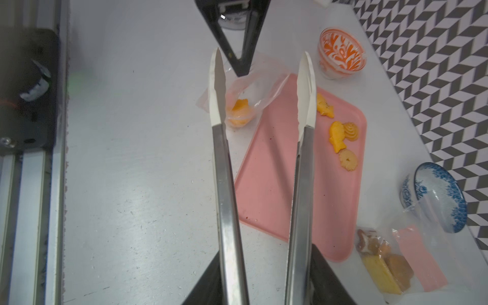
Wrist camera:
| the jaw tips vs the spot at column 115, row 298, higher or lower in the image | higher |
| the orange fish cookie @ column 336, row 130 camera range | 0.356 m |
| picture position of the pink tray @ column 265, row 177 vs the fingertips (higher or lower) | higher |
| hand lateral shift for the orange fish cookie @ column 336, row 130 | right: 0.163 m |
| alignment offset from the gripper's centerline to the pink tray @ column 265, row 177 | right: 0.014 m and down: 0.071 m |
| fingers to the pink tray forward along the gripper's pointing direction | 0.190 m |
